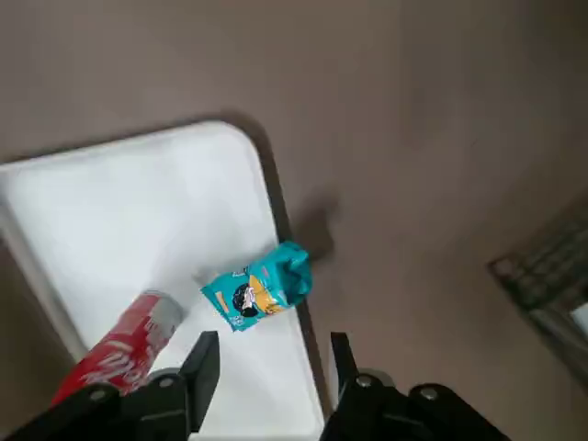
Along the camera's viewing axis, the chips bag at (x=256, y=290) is twenty-nine centimetres out.
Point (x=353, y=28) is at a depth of twenty-five centimetres.
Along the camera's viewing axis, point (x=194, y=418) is eleven centimetres out.
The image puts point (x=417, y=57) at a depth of twenty-six centimetres.
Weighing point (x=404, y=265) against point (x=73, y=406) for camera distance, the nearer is point (x=73, y=406).
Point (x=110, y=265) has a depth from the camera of thirty-seven centimetres.
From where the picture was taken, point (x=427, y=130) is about twenty-seven centimetres away.
